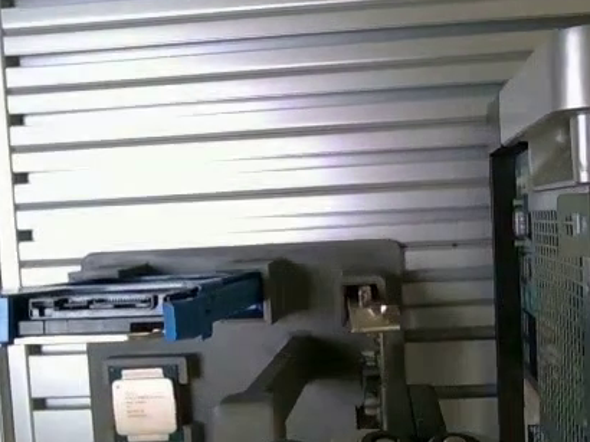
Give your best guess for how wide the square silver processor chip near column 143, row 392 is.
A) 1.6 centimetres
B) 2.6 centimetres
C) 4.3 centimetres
C
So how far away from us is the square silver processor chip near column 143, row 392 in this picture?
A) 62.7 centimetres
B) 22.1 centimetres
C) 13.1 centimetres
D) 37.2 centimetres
D
